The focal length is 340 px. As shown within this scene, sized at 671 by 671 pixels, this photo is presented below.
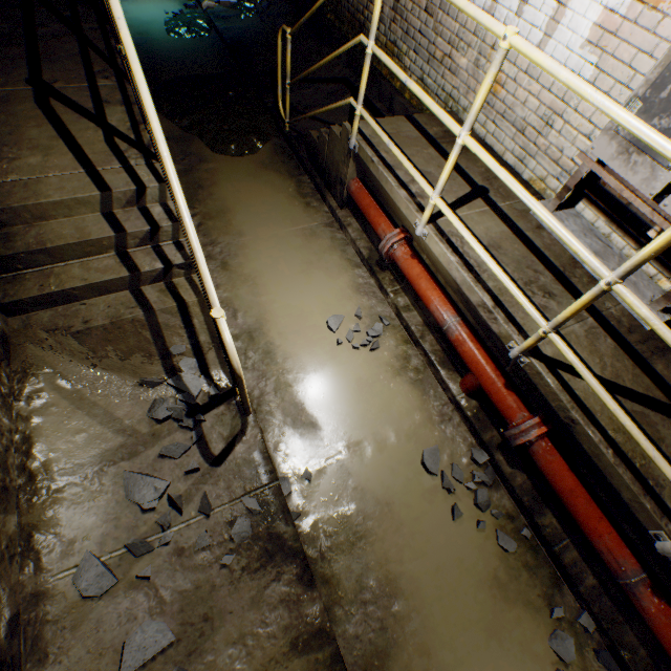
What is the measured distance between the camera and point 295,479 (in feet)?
8.40

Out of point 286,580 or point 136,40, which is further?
point 136,40

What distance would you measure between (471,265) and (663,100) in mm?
1420

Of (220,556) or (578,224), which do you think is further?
(578,224)

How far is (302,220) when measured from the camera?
4008mm

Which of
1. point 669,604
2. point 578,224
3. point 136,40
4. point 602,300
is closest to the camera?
point 669,604

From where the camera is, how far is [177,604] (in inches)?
76.1

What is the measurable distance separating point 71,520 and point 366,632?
6.31ft

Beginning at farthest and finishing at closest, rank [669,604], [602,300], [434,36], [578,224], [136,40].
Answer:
[136,40] > [434,36] > [578,224] > [602,300] > [669,604]

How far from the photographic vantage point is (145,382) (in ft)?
8.23

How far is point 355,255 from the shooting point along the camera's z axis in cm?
385

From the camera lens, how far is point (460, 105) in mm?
3715

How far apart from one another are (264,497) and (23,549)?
129 cm

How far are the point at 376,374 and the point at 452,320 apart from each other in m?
0.83

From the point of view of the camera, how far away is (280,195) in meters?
4.18

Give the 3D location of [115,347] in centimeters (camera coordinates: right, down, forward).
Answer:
(-164, 9, 250)

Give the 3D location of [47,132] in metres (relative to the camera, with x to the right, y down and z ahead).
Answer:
(-2.30, -1.62, 2.68)

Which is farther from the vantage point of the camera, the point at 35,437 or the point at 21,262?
the point at 21,262

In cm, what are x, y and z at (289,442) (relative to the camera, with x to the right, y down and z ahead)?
(-37, 86, 269)

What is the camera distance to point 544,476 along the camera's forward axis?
2.42 m

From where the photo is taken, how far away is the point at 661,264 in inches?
101

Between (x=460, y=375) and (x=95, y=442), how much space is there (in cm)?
288

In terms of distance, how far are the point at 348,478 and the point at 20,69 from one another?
4.64 m
